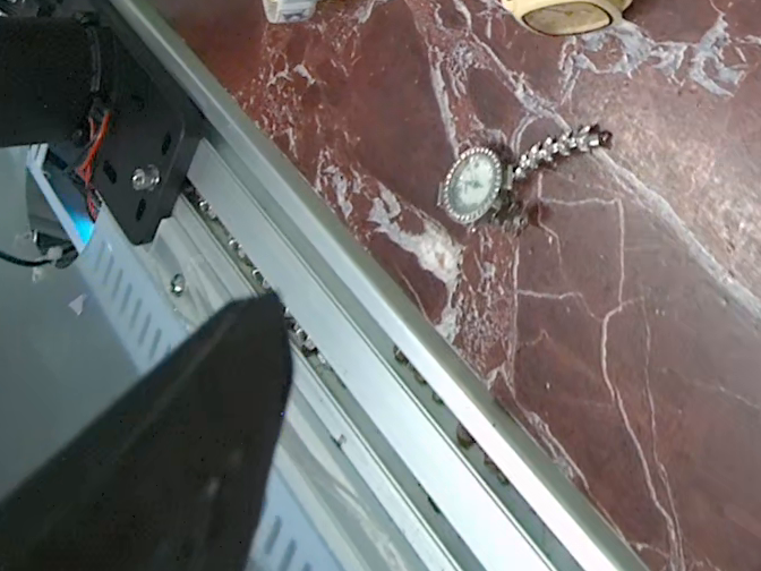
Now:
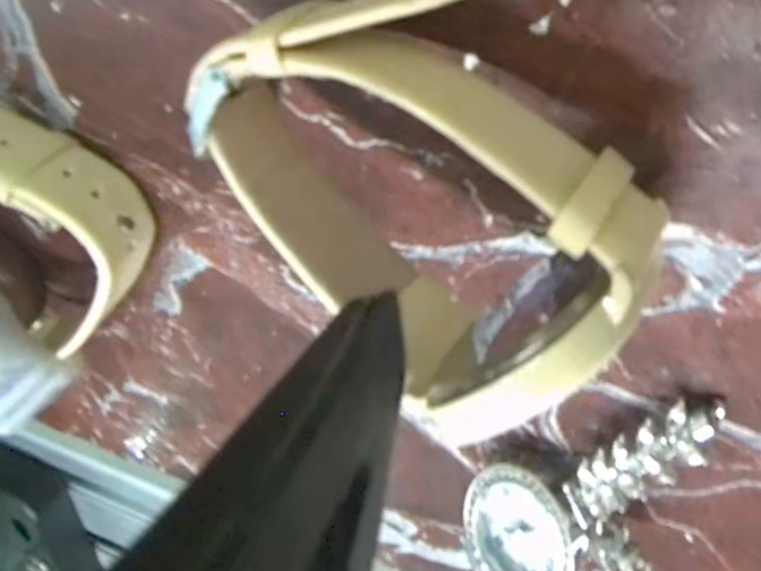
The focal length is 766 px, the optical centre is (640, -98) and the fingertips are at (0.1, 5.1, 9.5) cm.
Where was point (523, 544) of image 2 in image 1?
[471, 193]
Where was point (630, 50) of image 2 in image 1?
out of view
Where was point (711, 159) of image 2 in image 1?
out of view
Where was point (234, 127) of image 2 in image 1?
out of view
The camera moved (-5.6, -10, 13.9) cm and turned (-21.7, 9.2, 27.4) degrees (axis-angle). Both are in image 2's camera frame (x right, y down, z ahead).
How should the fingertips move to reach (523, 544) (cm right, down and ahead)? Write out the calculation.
Same point in image 1: (471, 193)
Lens distortion: small
Corrected for the turn = (471, 193) rotated by (21.7, -9.2, -27.4) degrees = (442, -25)
Parallax in y = -25 - 544 = -569 px
Pixels from centre = -25 - (-98) = 73 px
Depth = (focal length · move down - pixels from centre · move ahead) / parallax = (766 · (-10) - 73 · 13.9) / (-569) = (-7660 - 1014.7) / (-569) = -8674.7 / (-569) = 15.2 cm
Right of the camera ≈ -2.3 cm
Down from the camera ≈ 11.9 cm
Offset = (right, down, depth) - fingertips = (-2.3, 11.9, 15.2) - (0.1, 5.1, 9.5) = (-2.4, 6.8, 5.7) cm
Between the fingers? no
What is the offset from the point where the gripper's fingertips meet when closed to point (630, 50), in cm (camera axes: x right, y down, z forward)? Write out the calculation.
Same point in image 1: out of view, so can't triangulate
Estimated depth ≈ 11.2 cm
Right of the camera ≈ -0.1 cm
Down from the camera ≈ 2.0 cm
Offset = (right, down, depth) - fingertips = (-0.1, 2.0, 11.2) - (0.1, 5.1, 9.5) = (-0.2, -3.1, 1.7) cm
Between the fingers? no
